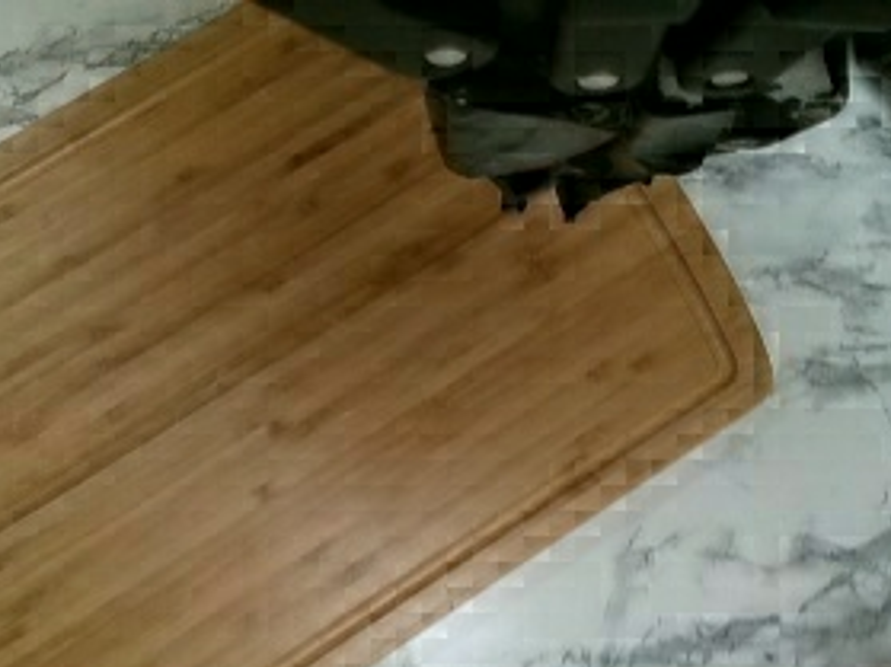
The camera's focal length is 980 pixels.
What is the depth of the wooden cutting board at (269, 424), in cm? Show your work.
Actual size ≈ 29.4 cm
Edge pixels: (77, 102), (400, 642)
Apparent size = √((400 - 77)² + (642 - 102)²) = 629 px
Depth = focal length × actual size / apparent size = 980 × 29.4 / 629 = 45.8 cm
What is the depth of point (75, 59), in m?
0.50
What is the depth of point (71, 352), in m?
0.45
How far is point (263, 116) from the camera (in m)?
0.47
